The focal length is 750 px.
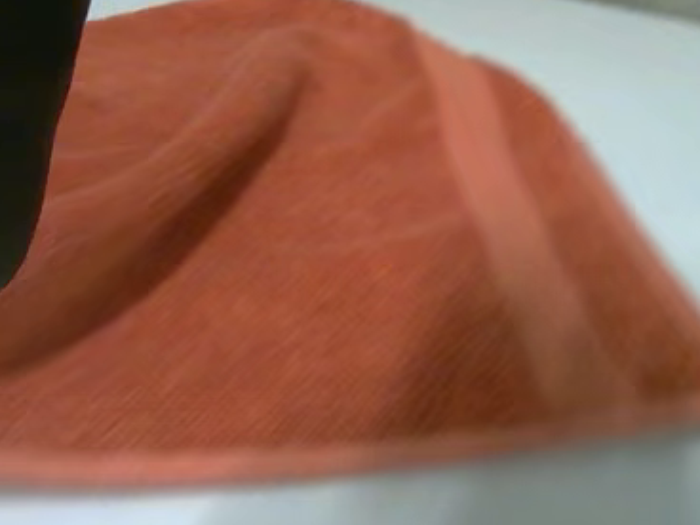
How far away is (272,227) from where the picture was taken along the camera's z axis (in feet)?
0.98

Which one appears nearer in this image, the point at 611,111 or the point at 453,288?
the point at 453,288

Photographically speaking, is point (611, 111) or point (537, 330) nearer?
point (537, 330)

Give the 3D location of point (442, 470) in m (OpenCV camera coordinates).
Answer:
(0.026, 0.058, 0.210)

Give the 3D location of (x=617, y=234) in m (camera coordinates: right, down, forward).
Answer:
(0.114, -0.012, 0.313)

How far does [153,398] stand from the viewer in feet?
0.75

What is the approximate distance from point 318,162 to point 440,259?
83 millimetres

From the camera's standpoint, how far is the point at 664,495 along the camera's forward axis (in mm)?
205

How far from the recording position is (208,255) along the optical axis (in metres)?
0.28

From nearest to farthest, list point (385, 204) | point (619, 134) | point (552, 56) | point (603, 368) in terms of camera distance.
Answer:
point (603, 368)
point (385, 204)
point (619, 134)
point (552, 56)

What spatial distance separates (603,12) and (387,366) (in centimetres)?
49.4

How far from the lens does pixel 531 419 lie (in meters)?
0.23

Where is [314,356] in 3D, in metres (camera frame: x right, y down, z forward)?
(-0.011, 0.030, 0.246)

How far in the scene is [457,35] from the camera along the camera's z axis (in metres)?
0.53

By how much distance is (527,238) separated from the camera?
0.30 metres

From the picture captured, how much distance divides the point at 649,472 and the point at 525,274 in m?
0.09

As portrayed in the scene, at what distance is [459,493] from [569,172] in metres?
0.20

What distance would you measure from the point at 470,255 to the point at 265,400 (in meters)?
0.10

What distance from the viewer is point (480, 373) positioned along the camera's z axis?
0.24 metres

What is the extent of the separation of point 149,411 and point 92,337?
39 millimetres

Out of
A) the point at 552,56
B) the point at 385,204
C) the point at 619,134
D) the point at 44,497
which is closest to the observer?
the point at 44,497

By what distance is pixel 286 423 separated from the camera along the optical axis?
8.74 inches

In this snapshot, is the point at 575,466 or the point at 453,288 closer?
the point at 575,466
